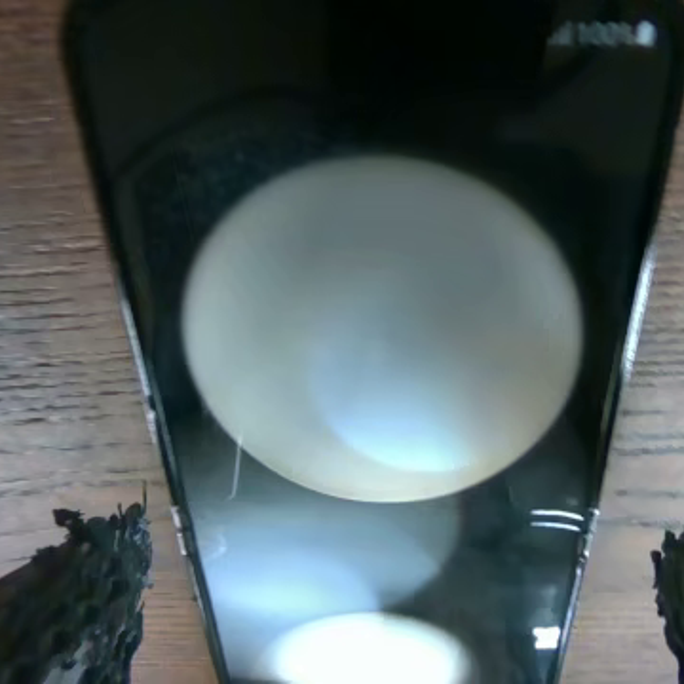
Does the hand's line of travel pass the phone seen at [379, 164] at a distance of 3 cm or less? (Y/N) N
